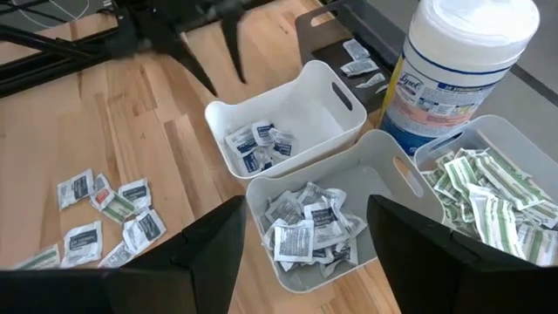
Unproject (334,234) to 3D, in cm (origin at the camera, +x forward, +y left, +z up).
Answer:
(34.4, -6.2, -9.4)

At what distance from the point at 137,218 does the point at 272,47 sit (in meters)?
0.397

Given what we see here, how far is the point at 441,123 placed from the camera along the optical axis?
33.2 centimetres

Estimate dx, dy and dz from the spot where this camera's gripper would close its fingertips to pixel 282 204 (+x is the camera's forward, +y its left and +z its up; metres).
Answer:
(0.272, 0.011, -0.046)

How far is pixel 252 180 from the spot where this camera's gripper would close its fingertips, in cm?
22.8

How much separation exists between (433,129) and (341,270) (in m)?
0.206

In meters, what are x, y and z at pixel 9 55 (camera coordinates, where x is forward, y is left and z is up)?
(0.597, 0.586, 0.216)

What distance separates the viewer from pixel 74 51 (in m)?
0.542

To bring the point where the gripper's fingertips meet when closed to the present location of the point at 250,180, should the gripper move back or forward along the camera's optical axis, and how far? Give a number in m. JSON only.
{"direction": "forward", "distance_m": 0.230}

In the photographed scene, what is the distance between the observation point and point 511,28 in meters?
0.245

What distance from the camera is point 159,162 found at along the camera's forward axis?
45.0 centimetres

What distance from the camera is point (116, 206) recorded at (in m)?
0.410

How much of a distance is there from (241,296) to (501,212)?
12.75 inches

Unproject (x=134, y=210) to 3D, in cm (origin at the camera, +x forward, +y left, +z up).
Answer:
(40.5, 21.5, -7.7)

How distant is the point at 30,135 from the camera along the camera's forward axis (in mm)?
494

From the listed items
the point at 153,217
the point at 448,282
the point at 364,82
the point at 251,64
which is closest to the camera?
the point at 448,282

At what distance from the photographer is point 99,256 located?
0.379 m

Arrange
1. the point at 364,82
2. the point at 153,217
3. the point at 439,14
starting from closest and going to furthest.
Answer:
the point at 439,14
the point at 153,217
the point at 364,82

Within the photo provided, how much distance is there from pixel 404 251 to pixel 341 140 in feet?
0.971

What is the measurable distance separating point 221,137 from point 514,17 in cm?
36.3

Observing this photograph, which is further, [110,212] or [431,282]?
[110,212]

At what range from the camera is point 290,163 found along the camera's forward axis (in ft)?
1.149

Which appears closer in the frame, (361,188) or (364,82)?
(361,188)

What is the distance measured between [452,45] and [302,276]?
296 mm

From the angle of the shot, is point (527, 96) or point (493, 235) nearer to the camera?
point (493, 235)

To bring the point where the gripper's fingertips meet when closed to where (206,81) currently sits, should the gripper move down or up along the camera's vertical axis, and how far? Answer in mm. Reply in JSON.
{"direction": "up", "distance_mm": 104}

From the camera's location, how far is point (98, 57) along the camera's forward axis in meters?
0.566
